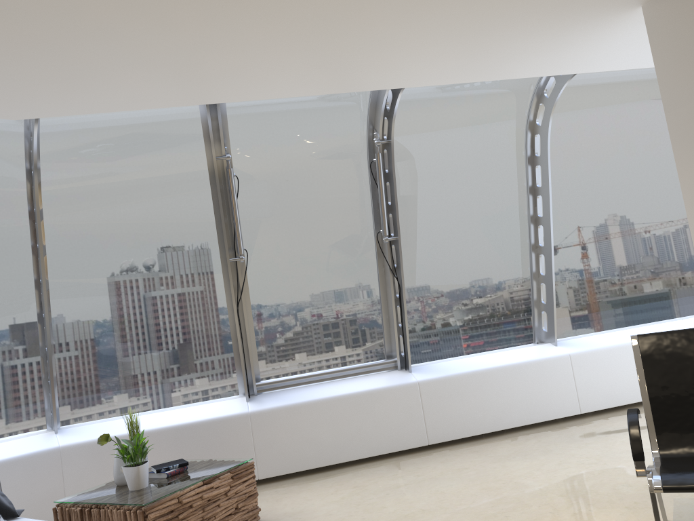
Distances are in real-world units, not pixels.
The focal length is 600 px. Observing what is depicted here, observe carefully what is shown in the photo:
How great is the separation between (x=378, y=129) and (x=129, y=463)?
331 centimetres

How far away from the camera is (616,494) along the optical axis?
3.60 metres

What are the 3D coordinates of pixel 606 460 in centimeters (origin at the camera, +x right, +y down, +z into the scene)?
(187, 143, 431)

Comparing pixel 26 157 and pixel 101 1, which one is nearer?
pixel 101 1

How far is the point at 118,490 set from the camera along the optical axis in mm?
3903

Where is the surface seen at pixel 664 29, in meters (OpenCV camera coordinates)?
(1.90, -1.38, 3.60)

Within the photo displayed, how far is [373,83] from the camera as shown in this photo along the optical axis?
4267mm

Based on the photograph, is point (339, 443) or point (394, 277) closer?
point (339, 443)

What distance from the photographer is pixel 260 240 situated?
5522mm

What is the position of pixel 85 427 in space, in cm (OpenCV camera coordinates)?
(-226, 144, 519)

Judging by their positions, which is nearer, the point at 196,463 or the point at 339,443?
the point at 196,463

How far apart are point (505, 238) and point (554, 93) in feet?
4.78

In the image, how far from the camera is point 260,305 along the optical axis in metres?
5.62

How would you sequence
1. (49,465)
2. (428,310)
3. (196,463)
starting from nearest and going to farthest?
(196,463) < (49,465) < (428,310)

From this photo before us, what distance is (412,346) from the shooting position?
6012mm

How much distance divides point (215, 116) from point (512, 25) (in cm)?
249

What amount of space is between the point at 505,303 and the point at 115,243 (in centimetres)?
380

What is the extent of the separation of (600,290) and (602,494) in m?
3.16

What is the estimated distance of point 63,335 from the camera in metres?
5.28

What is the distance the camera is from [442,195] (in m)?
5.83

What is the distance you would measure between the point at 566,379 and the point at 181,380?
363cm

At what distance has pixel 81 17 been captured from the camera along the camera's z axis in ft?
9.48

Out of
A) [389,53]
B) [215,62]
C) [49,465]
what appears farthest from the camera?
[49,465]
